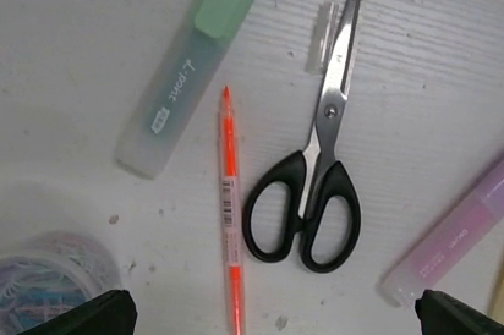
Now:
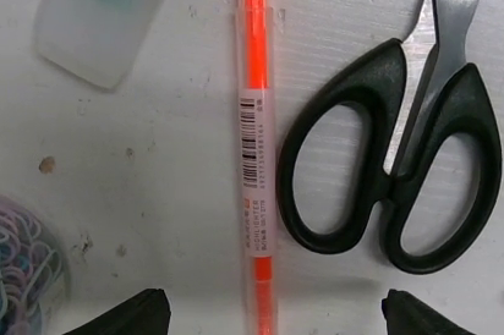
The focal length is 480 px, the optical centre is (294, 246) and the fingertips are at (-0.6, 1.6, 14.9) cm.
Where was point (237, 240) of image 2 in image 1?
[221, 257]
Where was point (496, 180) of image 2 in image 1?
[358, 220]
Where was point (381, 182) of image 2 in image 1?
[297, 223]
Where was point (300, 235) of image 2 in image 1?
[255, 253]
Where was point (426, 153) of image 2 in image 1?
[320, 206]
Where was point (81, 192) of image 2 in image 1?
[131, 234]
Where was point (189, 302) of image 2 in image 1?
[191, 297]
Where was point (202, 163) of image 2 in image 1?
[201, 215]
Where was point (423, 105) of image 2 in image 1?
[316, 182]
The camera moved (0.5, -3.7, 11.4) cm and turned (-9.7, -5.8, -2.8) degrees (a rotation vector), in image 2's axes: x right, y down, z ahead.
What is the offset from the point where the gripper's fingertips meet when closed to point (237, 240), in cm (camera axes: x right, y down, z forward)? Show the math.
In image 1: (221, 257)
Lens distortion: small
Corrected for the turn = (221, 257) rotated by (9.7, 5.8, 2.8) degrees = (271, 173)
Disparity in y = 173 − 240 = -67 px
Pixels from centre = 173 − 246 = -73 px
Depth = (focal length × move down − pixels from centre × move ahead) ÷ disparity = (480 × (-3.7) − (-73) × 11.4) ÷ (-67) = (-1776 − (-832.2)) ÷ (-67) = -943.8 ÷ (-67) = 14.1 cm
Right of the camera = (x − centre x) × depth ÷ focal length = (237 − 294) × 14.1 ÷ 480 = -1.7 cm
Down from the camera = (y − centre y) × depth ÷ focal length = (240 − 246) × 14.1 ÷ 480 = -0.2 cm
From the fingertips = (right, down, depth) − fingertips = (-1.7, -0.2, 14.1) − (-0.6, 1.6, 14.9) = (-1.1, -1.8, -0.8) cm
Would the fingertips close on that exact spot? maybe
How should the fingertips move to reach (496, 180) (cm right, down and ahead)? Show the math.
In image 1: (358, 220)
Lens distortion: small
Corrected for the turn = (358, 220) rotated by (9.7, 5.8, 2.8) degrees = (414, 140)
Disparity in x = 414 − 496 = -82 px
Pixels from centre = 414 − 294 = 120 px
Depth = (focal length × move right − pixels from centre × move ahead) ÷ disparity = (480 × 0.5 − 120 × 11.4) ÷ (-82) = (240 − 1368) ÷ (-82) = -1128 ÷ (-82) = 13.8 cm
Right of the camera = (x − centre x) × depth ÷ focal length = (496 − 294) × 13.8 ÷ 480 = 5.8 cm
Down from the camera = (y − centre y) × depth ÷ focal length = (180 − 246) × 13.8 ÷ 480 = -1.9 cm
From the fingertips = (right, down, depth) − fingertips = (5.8, -1.9, 13.8) − (-0.6, 1.6, 14.9) = (6.4, -3.5, -1.1) cm
Would the fingertips close on that exact spot? no
